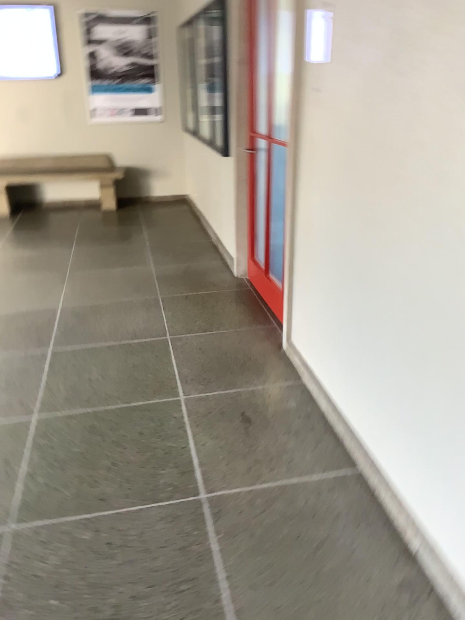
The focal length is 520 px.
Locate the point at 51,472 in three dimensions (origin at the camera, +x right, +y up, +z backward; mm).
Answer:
(-732, -658, -2094)

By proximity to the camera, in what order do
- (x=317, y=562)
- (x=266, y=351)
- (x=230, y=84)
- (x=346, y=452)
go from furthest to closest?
1. (x=230, y=84)
2. (x=266, y=351)
3. (x=346, y=452)
4. (x=317, y=562)

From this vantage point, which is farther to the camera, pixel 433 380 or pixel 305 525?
pixel 305 525

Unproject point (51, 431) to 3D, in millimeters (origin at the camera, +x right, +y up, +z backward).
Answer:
(-814, -548, -2328)

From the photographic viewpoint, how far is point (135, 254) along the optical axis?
4.64 meters

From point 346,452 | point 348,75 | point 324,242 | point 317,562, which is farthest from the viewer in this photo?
point 324,242

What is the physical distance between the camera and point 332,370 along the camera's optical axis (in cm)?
239

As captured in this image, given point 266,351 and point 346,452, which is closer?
point 346,452

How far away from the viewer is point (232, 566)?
5.51 ft

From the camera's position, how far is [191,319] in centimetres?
342

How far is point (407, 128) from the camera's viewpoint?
1.60m

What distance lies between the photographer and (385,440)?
1909mm

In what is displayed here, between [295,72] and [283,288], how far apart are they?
1.11 metres

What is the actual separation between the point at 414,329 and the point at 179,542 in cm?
105

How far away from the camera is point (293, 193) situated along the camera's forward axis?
8.65 ft

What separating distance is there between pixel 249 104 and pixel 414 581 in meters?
2.95

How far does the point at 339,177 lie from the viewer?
83.7 inches

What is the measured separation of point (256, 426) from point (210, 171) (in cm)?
311

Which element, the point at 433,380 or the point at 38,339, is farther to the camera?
the point at 38,339

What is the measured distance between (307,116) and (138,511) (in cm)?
185

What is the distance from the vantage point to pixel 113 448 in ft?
7.31

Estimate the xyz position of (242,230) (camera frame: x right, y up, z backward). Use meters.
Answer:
(0.07, 0.59, -3.94)

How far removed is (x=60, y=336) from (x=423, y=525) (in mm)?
2311
